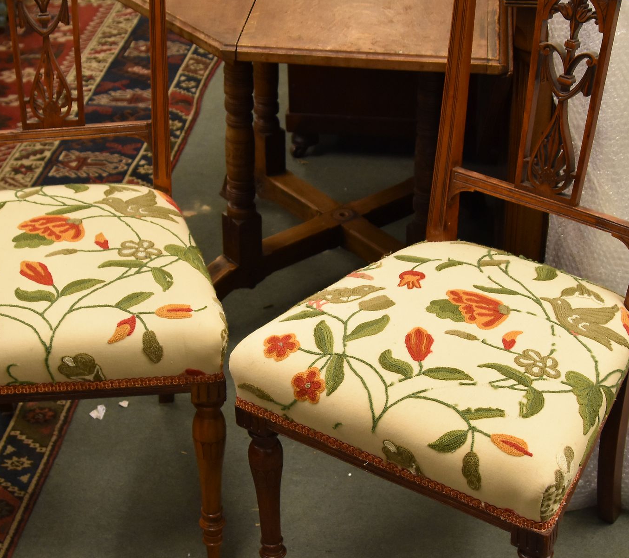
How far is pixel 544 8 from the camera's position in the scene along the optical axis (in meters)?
1.40

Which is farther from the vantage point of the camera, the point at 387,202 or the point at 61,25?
the point at 61,25

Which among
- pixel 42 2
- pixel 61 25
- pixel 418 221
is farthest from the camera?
pixel 61 25

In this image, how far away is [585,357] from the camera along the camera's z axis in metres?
1.35

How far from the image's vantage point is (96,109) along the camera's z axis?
297 centimetres

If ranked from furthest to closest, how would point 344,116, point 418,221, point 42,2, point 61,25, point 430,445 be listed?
point 61,25
point 344,116
point 418,221
point 42,2
point 430,445

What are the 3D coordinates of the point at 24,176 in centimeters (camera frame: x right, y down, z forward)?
(-76, -27, 270)

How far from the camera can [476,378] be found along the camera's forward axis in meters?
1.30

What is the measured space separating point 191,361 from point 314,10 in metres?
0.70

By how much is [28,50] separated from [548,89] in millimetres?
2153

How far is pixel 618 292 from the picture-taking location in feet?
5.69

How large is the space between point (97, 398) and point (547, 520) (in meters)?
0.68

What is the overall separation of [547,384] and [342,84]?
154cm

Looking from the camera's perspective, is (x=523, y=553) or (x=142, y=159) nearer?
(x=523, y=553)

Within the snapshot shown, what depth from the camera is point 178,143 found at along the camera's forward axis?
2835mm

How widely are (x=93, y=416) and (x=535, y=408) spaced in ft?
3.40

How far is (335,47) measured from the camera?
5.58ft

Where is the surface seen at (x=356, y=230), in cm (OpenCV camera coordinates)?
(9, -11, 233)

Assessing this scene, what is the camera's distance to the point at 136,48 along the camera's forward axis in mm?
3323

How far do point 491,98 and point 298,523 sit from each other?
50.2 inches

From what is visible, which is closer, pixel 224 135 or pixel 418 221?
pixel 418 221

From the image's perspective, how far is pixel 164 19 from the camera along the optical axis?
5.55 feet

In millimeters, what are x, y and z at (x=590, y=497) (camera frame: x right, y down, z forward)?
(485, 384, 1807)
